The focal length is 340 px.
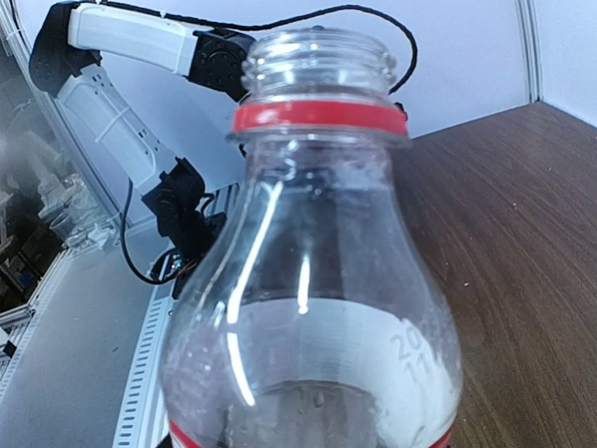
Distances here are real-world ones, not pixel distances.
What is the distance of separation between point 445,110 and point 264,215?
0.701 m

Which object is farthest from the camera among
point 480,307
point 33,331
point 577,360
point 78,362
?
point 33,331

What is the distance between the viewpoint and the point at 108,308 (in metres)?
0.500

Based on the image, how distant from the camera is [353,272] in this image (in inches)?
2.36

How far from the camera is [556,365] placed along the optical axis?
214 mm

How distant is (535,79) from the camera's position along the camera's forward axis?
0.590 meters

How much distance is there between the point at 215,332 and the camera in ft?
0.196

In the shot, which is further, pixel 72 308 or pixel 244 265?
pixel 72 308

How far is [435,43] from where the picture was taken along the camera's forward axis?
0.565 meters

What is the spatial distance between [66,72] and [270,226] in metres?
0.435

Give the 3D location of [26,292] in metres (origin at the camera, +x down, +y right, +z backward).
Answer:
(0.585, -2.318, -2.198)

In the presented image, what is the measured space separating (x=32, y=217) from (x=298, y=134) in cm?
382.0

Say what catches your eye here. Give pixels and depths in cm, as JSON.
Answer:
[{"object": "small bottle", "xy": [310, 317], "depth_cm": 5.8}]

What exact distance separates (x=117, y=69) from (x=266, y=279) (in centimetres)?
66.8

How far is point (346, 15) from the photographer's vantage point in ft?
1.731

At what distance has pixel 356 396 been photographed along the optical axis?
0.175ft

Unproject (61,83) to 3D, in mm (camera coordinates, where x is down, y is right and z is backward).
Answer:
(-181, -304, -335)

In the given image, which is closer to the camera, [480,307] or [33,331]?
[480,307]
